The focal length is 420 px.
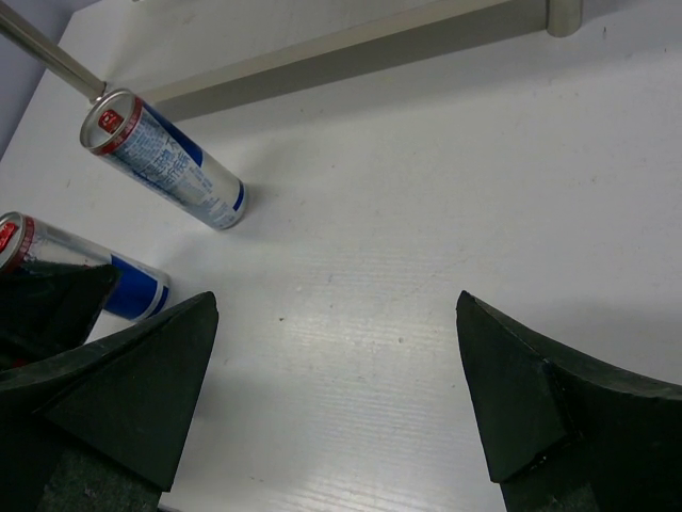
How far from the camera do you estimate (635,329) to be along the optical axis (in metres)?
0.228

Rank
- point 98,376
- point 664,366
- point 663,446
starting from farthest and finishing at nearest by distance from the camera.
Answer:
point 664,366
point 98,376
point 663,446

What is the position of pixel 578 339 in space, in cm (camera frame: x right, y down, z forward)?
(13.0, 4.9, 23.7)

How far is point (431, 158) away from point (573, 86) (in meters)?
0.110

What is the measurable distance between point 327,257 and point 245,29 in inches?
9.05

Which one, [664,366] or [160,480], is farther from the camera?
[664,366]

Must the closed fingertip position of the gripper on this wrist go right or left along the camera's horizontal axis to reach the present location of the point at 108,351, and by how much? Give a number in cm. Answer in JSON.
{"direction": "left", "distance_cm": 4.9}

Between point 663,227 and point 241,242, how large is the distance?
12.18 inches

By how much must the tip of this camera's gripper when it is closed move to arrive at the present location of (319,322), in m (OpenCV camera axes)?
(-0.017, 0.033, 0.163)

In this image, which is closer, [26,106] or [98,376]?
[98,376]

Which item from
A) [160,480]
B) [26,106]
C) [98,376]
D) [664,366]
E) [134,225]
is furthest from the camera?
[26,106]

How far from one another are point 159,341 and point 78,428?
33 millimetres

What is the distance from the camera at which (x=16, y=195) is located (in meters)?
0.599

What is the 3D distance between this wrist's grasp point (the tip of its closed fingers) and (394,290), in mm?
151

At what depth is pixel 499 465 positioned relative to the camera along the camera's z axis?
10.6 cm

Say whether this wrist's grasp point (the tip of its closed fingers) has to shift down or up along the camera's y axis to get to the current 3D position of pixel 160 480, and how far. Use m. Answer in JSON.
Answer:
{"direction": "down", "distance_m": 0.041}

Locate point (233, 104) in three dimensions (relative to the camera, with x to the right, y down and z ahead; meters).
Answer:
(-0.127, -0.164, 0.457)

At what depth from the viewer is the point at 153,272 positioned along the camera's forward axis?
38.3 centimetres

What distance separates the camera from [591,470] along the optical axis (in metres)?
0.065

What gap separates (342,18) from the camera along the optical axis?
0.329 m

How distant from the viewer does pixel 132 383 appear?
95 mm

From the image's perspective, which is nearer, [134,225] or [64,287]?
[64,287]

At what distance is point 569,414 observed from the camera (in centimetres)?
7.1

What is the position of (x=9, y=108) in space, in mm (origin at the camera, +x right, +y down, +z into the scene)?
(-566, -241, 688)

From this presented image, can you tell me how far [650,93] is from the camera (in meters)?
0.271

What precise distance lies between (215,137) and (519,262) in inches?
13.27
